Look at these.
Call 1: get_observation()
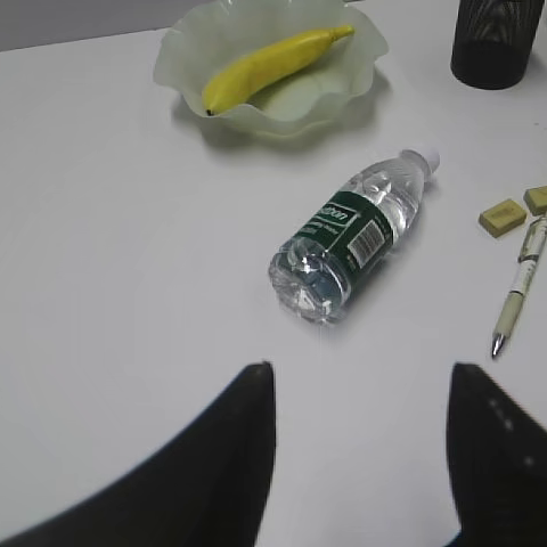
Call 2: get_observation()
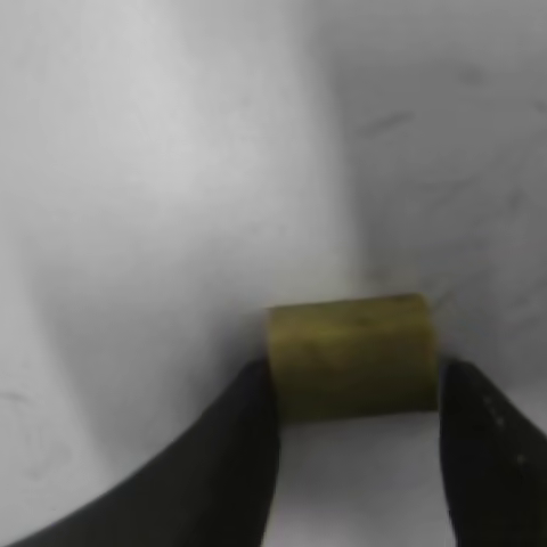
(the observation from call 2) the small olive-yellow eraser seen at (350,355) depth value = 109 millimeters
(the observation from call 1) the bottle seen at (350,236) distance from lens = 380 millimeters
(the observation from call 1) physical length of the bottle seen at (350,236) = 163 millimeters
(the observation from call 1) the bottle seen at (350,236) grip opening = 61 millimeters
